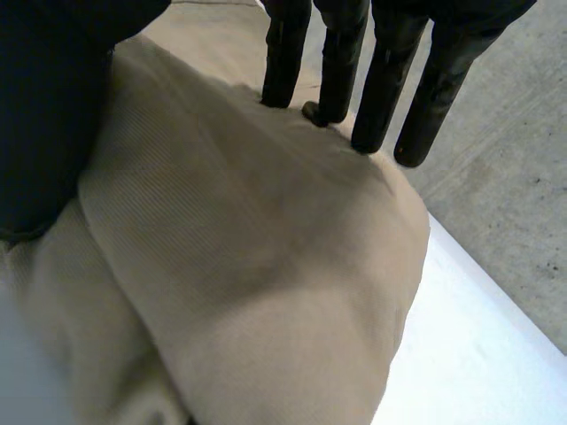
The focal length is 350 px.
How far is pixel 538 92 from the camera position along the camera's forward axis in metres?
0.54

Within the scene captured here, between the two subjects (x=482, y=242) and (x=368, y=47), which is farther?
(x=368, y=47)

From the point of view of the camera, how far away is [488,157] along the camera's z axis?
0.58m

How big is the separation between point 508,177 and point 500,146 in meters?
0.05

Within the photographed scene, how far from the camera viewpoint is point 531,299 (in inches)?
21.08

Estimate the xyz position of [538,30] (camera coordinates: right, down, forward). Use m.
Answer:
(0.406, -0.282, 0.544)

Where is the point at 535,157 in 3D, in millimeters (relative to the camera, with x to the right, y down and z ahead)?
(398, -82, 540)

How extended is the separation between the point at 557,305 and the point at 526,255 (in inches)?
3.17

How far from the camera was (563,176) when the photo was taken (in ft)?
1.70

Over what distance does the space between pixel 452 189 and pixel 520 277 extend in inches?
6.83

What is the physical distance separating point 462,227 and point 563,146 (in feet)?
0.61

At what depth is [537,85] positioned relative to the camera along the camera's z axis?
0.54m

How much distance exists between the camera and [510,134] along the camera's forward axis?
56.0 centimetres

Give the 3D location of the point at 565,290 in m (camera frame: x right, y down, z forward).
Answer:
(0.423, 0.121, 0.512)

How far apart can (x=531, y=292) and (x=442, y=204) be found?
7.48 inches

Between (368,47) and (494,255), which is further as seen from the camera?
(368,47)

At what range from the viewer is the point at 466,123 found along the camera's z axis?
23.58 inches

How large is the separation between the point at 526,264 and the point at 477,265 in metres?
0.07

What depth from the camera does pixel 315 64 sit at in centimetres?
78.2

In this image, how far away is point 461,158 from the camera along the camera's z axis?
60.2cm

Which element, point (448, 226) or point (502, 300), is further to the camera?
point (448, 226)
